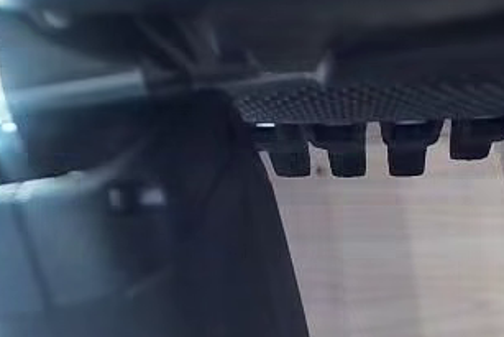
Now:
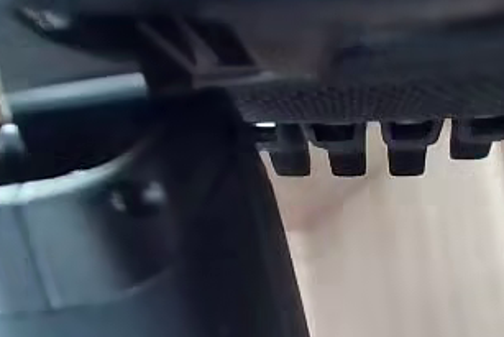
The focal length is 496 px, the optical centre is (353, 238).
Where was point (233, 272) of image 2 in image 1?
on the gripper
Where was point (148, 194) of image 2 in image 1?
on the gripper
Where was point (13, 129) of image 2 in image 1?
on the gripper
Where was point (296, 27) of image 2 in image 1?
on the gripper
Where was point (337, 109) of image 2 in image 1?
on the gripper
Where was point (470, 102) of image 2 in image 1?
on the gripper
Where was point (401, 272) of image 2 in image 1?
out of view
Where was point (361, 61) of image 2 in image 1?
on the gripper
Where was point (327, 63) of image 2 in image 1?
on the gripper
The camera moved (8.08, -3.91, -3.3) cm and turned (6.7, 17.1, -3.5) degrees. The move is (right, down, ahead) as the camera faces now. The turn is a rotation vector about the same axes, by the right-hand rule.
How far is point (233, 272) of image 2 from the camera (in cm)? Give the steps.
Match in image 1: it moves with the camera, so can't triangulate
Depth by eye ~ 6.0 cm
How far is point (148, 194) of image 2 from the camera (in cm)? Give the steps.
Match in image 1: it moves with the camera, so can't triangulate
Depth by eye ~ 5.0 cm
